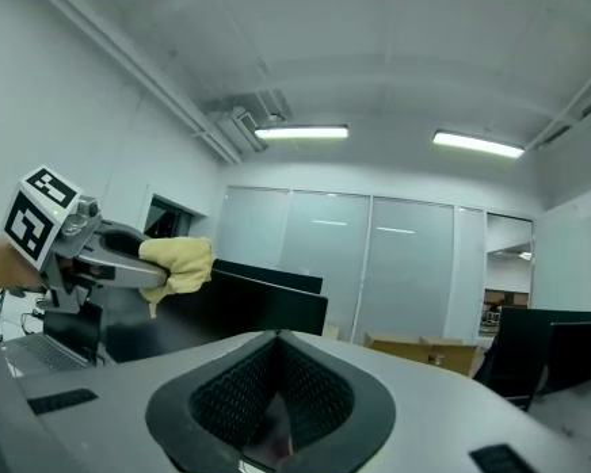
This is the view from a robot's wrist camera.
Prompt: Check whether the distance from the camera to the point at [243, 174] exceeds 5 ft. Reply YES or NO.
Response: YES.

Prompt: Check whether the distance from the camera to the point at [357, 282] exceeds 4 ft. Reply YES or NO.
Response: YES.

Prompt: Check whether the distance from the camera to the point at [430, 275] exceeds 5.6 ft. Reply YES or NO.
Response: YES.

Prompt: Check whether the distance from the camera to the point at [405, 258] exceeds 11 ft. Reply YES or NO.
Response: NO.

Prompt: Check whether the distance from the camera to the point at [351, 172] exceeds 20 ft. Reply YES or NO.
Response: NO.

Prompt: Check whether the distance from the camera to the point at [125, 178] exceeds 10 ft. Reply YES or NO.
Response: NO.

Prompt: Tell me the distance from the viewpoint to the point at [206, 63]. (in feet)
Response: About 6.7 ft.

